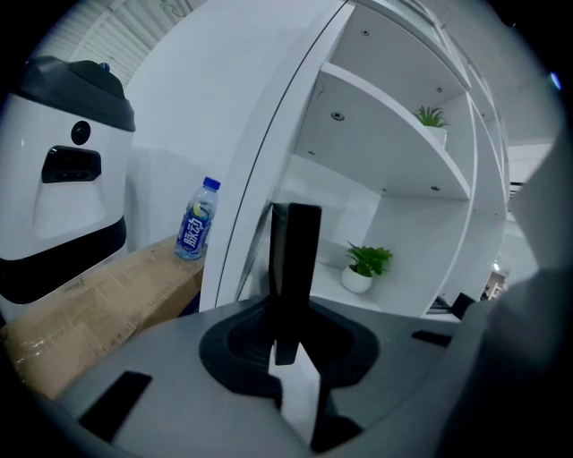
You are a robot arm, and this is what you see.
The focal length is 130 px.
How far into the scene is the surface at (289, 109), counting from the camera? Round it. 8 cm
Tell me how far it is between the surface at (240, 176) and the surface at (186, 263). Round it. 33 cm
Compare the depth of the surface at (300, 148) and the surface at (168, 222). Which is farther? the surface at (168, 222)
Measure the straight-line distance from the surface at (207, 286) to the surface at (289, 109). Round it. 15 cm
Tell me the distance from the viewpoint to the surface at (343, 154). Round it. 20 cm
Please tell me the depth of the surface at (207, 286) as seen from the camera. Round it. 10 cm
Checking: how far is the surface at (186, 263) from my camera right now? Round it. 30 cm
